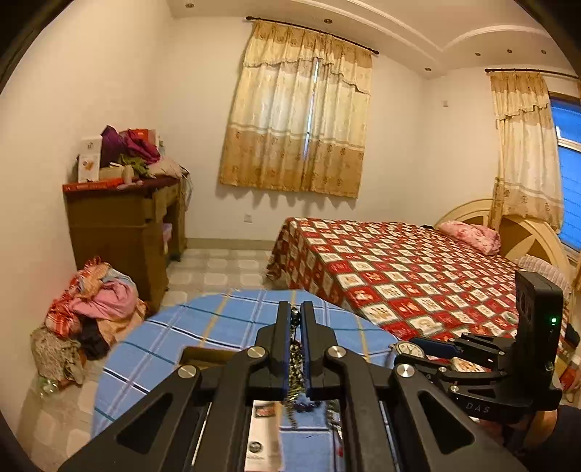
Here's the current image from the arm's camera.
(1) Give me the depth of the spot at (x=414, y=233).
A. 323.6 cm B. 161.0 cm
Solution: B.
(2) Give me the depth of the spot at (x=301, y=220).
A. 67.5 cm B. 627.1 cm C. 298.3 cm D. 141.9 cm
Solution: D.
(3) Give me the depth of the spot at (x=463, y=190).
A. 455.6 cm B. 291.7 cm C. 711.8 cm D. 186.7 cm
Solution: D.
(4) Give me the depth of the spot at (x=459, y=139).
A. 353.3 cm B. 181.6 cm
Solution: B.
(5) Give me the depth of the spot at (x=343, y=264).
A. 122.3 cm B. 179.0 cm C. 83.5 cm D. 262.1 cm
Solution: C.
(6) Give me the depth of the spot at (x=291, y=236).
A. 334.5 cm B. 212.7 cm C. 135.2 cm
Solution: C.
